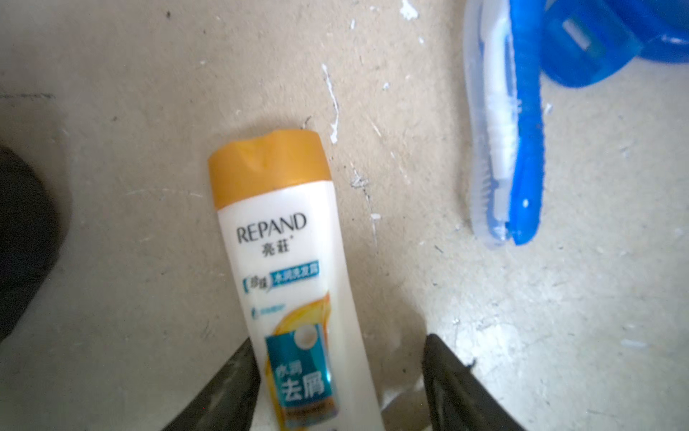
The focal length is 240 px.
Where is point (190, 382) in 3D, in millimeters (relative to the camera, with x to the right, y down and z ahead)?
(-65, 68, 104)

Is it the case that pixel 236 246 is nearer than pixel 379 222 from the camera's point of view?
Yes

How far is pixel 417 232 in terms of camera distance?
98mm

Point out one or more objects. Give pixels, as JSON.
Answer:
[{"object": "dented orange cap", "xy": [273, 167]}]

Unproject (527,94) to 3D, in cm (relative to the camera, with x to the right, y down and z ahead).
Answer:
(6.4, -3.8, 8.3)

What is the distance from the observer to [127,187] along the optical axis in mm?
105

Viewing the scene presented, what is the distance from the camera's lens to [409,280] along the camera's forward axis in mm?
99

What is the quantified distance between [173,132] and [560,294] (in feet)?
0.560

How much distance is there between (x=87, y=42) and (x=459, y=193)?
0.560ft

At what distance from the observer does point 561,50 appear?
92 mm

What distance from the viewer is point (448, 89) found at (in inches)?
3.82

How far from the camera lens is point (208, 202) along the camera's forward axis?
103mm

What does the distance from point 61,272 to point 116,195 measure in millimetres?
41

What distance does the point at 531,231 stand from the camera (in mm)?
84

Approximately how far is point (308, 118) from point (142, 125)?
72 mm

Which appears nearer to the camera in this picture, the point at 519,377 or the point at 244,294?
the point at 244,294

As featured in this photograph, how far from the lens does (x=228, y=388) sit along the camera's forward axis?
69mm
